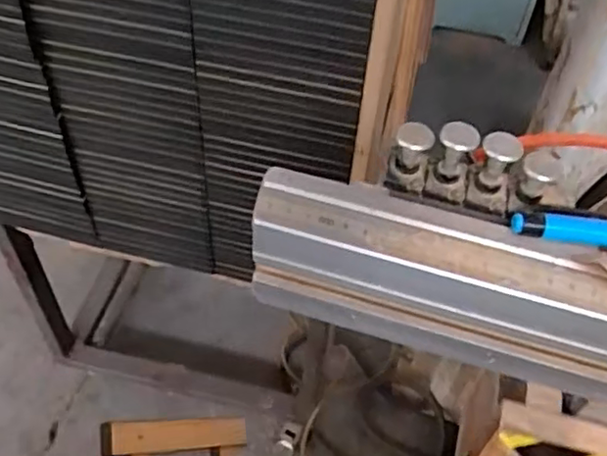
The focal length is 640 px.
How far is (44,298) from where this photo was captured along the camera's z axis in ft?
4.49

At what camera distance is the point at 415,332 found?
1.149 feet

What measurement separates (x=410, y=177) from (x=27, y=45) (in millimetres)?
592

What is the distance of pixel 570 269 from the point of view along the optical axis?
30.4cm

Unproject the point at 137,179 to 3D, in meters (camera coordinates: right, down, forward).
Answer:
(-0.231, -0.067, 0.888)

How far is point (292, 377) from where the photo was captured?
160.8 cm

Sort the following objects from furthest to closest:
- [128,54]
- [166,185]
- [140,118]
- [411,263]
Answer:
[166,185] > [140,118] > [128,54] > [411,263]

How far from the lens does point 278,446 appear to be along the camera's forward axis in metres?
1.51

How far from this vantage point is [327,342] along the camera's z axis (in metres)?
1.66

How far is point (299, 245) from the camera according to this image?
1.075ft

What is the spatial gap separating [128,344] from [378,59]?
1.40 metres

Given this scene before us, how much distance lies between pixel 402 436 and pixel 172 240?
0.93 metres

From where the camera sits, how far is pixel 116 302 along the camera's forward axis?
6.188 ft

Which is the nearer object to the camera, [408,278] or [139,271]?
[408,278]

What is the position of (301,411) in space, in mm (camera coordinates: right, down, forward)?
(-6, 420, 1449)

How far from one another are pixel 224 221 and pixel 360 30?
0.39m

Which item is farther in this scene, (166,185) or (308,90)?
(166,185)

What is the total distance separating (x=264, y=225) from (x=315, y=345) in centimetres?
144.0

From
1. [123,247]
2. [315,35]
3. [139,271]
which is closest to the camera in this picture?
[315,35]

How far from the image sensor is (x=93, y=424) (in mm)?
1557

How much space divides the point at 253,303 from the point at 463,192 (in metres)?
1.54

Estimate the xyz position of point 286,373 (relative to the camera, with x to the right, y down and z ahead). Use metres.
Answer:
(-0.044, 0.376, 1.642)

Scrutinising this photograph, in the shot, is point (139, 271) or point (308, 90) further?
point (139, 271)
